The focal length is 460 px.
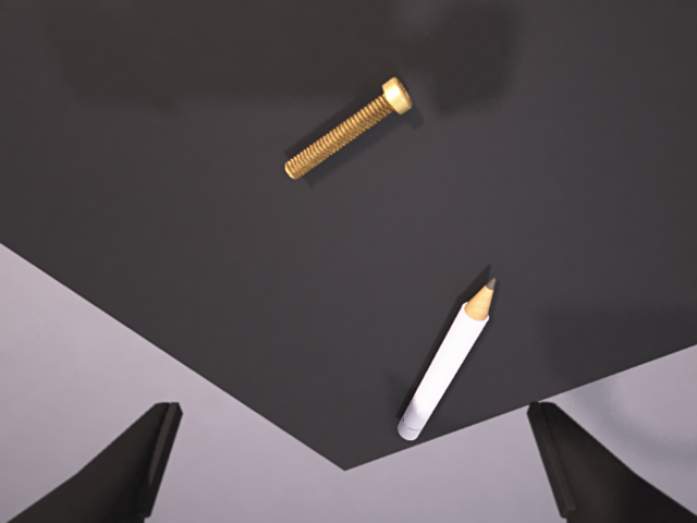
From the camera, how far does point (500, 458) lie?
1885mm

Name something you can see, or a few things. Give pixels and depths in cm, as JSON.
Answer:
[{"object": "bolt", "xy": [352, 128], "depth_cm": 17.6}, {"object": "marker", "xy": [447, 361], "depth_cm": 25.4}]

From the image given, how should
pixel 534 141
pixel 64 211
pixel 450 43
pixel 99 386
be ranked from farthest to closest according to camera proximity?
1. pixel 99 386
2. pixel 64 211
3. pixel 534 141
4. pixel 450 43

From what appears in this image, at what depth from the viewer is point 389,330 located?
0.850 ft

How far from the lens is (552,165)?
193 mm

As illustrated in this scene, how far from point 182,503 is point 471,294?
2.453 metres

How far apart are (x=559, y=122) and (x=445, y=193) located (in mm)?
52

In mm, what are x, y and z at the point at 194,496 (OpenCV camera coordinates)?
(-724, 1103, 2173)

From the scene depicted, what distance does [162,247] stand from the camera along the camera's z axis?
0.742 ft

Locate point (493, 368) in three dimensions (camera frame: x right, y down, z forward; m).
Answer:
(0.087, 0.064, 0.277)

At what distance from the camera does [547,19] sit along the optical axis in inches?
6.26

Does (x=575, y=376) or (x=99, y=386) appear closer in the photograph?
(x=575, y=376)

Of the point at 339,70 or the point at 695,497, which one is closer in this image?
the point at 339,70

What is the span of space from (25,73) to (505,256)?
0.708 feet

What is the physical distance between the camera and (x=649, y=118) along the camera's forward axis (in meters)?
0.180

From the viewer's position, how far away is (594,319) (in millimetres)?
249

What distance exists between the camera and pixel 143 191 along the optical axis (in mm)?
206

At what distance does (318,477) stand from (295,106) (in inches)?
83.00
